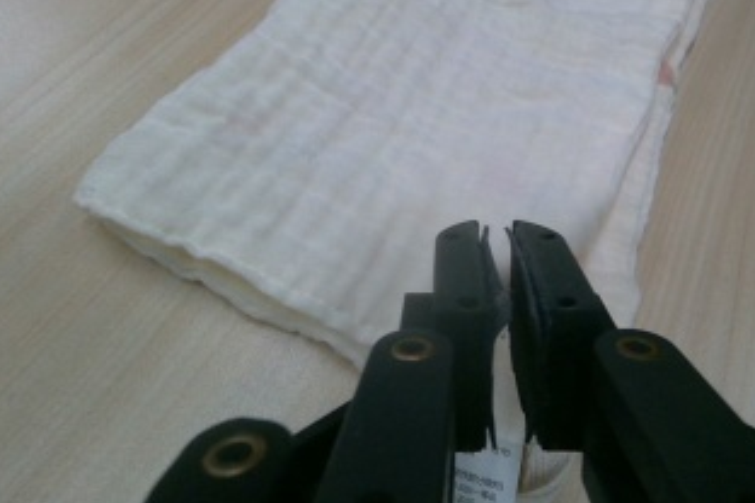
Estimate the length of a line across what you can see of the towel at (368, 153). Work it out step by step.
True size ≈ 17.3 cm
Endpoints: (102, 153), (659, 153)
Size in the image = 659 - 102 = 557 px
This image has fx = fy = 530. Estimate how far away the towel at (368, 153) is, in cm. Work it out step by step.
Distance = focal length × true size / size in the image = 530 × 17.3 / 557 = 16.5 cm
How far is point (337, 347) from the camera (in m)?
0.133
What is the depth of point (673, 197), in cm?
17.4
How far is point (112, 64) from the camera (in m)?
0.164
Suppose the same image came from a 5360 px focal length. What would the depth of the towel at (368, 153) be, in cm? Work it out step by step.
Distance = focal length × true size / size in the image = 5360 × 17.3 / 557 = 166.5 cm
